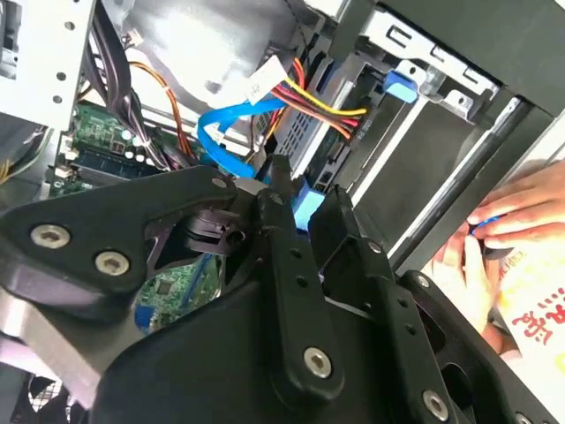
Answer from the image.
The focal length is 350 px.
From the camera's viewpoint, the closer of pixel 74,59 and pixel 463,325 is pixel 463,325.
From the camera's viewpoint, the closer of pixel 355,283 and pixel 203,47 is pixel 355,283.
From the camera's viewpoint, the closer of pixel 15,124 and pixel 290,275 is pixel 290,275.
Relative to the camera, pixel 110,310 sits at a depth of 6.3 cm.
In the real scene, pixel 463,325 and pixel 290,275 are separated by 5.8 cm, point to point.
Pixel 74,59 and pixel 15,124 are 7.8 cm apart.
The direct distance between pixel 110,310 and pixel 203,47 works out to 27.4 cm.
